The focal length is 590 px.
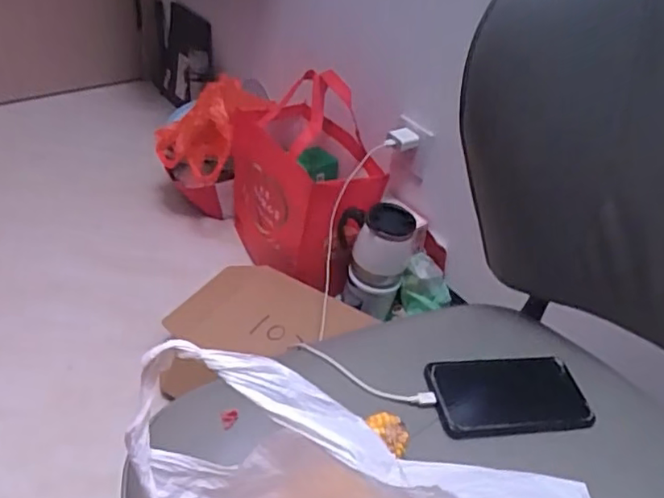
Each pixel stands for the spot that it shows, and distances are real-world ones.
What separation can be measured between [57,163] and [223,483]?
1.33 meters

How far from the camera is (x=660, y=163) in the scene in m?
0.49

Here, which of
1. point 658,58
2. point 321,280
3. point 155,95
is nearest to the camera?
point 658,58

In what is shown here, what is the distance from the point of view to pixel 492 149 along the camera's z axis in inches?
21.46

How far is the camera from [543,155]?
0.54 meters

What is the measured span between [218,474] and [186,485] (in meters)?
0.02

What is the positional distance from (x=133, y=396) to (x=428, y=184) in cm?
63.5

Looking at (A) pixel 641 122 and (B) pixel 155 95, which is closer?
(A) pixel 641 122

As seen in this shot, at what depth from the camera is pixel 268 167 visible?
3.677 ft

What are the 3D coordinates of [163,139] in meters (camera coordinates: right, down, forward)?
(-0.371, -0.242, 1.274)

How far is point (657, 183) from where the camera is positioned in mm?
502

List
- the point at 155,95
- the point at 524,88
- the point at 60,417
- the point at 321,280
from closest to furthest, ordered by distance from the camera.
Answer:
1. the point at 524,88
2. the point at 60,417
3. the point at 321,280
4. the point at 155,95

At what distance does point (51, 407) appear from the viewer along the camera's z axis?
0.96 m

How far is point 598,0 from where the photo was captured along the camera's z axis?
1.505 ft

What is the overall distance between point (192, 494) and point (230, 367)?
10.0 cm

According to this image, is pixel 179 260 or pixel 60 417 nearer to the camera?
pixel 60 417

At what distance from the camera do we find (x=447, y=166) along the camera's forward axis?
1.04 m

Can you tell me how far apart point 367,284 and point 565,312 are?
19.46 inches

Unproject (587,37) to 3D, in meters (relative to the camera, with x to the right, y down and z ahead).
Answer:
(0.201, -0.167, 0.475)

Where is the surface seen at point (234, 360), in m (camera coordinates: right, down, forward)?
(-0.045, 0.051, 0.266)

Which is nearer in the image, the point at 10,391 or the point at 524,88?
the point at 524,88

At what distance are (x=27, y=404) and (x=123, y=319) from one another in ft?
0.70

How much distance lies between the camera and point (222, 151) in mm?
1175
